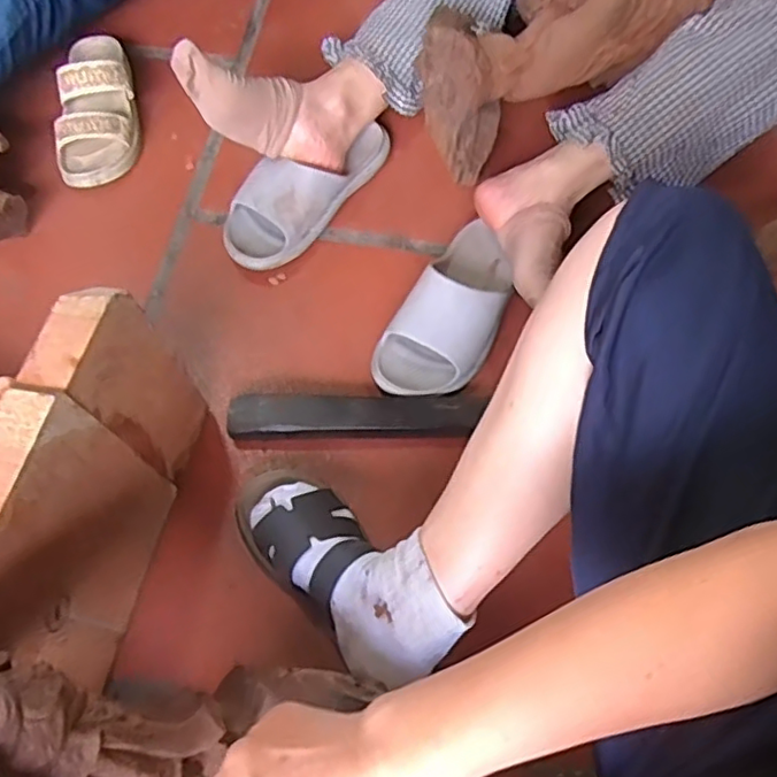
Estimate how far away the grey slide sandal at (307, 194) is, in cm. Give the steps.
Opposite edges: (376, 122), (243, 268)
Physical span ≈ 23.1 cm
Apparent span = sqrt((376 - 243)^2 + (268 - 122)^2) = 197 px
Focal length ≈ 680 px
Depth = focal length * physical span / apparent span = 680 * 23.1 / 197 = 79.7 cm
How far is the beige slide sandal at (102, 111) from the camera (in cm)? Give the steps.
Opposite edges: (89, 36), (102, 185)
Physical span ≈ 18.6 cm
Apparent span = sqrt((102 - 89)^2 + (185 - 36)^2) = 150 px
Depth = focal length * physical span / apparent span = 680 * 18.6 / 150 = 84.3 cm
